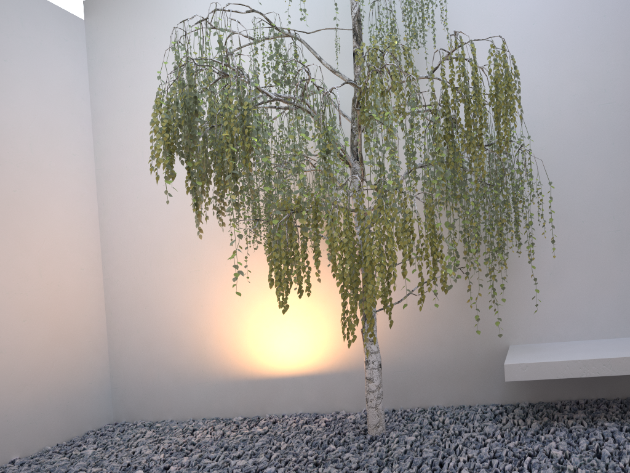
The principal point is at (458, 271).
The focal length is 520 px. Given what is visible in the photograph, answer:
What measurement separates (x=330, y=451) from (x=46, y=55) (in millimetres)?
3587

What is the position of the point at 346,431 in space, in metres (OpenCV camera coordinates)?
(-0.72, 1.03, 3.34)

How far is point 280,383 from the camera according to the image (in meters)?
3.93

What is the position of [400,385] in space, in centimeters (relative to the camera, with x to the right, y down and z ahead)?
(-42, 83, 380)

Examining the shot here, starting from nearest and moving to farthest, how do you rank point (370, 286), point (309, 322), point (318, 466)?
point (370, 286), point (318, 466), point (309, 322)

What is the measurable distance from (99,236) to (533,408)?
367 centimetres

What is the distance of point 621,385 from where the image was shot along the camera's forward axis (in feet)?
11.7

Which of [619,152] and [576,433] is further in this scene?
[619,152]

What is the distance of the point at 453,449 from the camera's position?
287 centimetres

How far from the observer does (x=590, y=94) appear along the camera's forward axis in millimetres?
3575

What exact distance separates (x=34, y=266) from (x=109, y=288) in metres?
0.59

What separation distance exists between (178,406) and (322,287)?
1.50 m

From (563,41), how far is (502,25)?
0.44 meters

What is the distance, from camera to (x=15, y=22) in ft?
11.7

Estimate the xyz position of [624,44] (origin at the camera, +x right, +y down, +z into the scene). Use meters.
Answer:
(1.09, -1.55, 3.54)

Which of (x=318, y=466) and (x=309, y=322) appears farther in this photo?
(x=309, y=322)

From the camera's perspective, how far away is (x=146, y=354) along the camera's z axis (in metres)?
4.10

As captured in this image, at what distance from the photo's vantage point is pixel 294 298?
12.8 ft

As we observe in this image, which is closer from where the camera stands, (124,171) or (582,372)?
(582,372)

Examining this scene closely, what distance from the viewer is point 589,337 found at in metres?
3.60

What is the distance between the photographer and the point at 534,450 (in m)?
2.74

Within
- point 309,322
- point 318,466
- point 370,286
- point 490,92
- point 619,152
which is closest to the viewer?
point 370,286

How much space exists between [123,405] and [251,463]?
195 centimetres
